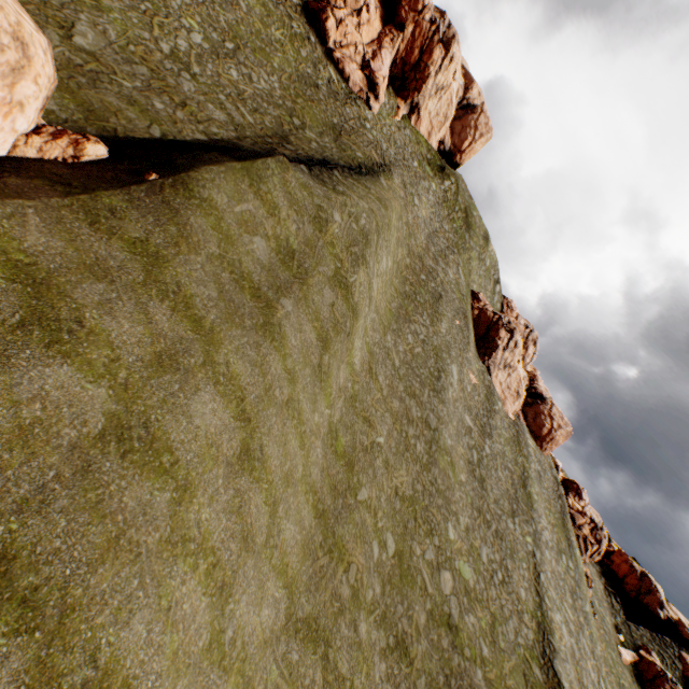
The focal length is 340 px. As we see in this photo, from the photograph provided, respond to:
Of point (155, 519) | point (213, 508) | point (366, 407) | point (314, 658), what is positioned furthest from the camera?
point (366, 407)

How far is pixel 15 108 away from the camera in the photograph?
10570 millimetres

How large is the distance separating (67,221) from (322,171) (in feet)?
54.4

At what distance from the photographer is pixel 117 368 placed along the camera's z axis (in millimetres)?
8789

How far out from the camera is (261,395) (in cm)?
1275

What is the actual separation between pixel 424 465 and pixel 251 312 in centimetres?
1777

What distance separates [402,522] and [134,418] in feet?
57.2

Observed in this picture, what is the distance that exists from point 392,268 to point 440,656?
26490mm

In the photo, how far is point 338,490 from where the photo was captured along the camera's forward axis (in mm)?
17422

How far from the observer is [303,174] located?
19422mm

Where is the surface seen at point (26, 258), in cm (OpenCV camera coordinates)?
(-778, -209, 843)

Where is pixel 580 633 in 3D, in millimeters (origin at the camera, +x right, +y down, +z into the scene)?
(22036, 26955, 32125)

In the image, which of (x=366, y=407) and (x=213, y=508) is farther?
(x=366, y=407)

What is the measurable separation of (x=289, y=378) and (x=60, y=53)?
19.7 metres

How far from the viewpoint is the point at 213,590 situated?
31.6 ft

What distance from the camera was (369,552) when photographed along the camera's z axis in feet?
58.5

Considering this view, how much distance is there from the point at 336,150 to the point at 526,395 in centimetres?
4214

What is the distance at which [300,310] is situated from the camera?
16109 mm

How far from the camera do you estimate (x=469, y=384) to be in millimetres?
38531

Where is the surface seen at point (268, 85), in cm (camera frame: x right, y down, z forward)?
(-649, -2212, 2944)

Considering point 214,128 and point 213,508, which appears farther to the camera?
point 214,128

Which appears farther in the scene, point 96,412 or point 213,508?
point 213,508

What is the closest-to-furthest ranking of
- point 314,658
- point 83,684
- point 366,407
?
1. point 83,684
2. point 314,658
3. point 366,407
